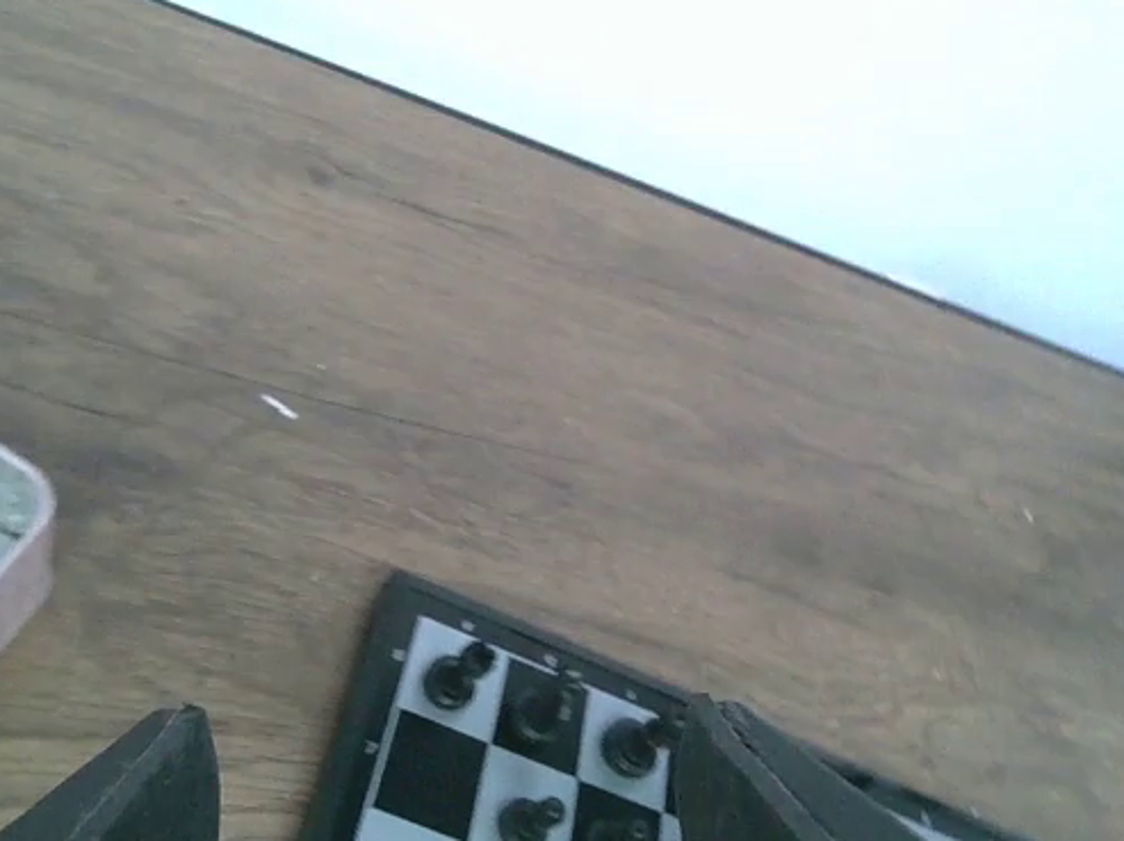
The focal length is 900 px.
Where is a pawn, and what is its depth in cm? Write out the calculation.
Position in the image: (523, 823)
Endpoints: (498, 825), (559, 825)
Span in pixels = 559 - 498 = 61 px
Real span: about 1.9 cm
Depth = focal length * real span / span in pixels = 900 * 1.9 / 61 = 28.0 cm
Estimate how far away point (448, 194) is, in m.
0.467
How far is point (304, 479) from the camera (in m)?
0.332
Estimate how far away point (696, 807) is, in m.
0.092
